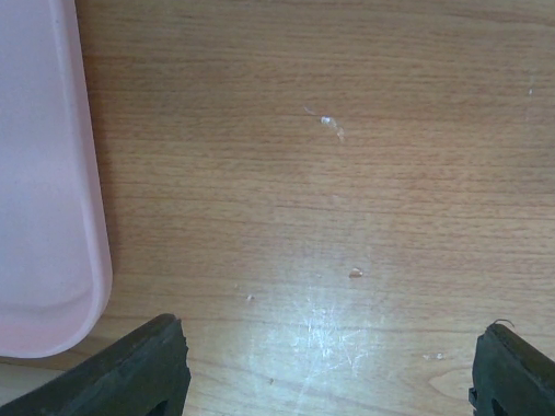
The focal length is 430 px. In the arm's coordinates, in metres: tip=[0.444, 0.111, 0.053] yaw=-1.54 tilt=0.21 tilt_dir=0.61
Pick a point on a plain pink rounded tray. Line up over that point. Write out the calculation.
Plain pink rounded tray: at (45, 269)
Going straight down, the gripper lands at: (349, 267)
Offset right in the picture ≈ -0.105 m
Offset up in the picture ≈ -0.007 m
Picture right, in the arm's axes = (cos(yaw), sin(yaw)) = (cos(-1.54), sin(-1.54)) = (0.031, -1.000)
Picture up, in the arm's axes = (-sin(yaw), cos(yaw)) = (1.000, 0.031)
Move = offset right · picture right + offset up · picture up = -0.105 · (0.031, -1.000) + (-0.007) · (1.000, 0.031) = (-0.010, 0.105) m
New position = tip + move = (0.444, 0.111) + (-0.010, 0.105) = (0.434, 0.216) m
Length of the move = √((-0.010)² + 0.105²) = 0.105 m
Lined up already (within 0.02 m)? 0.105 ≥ 0.02, so no
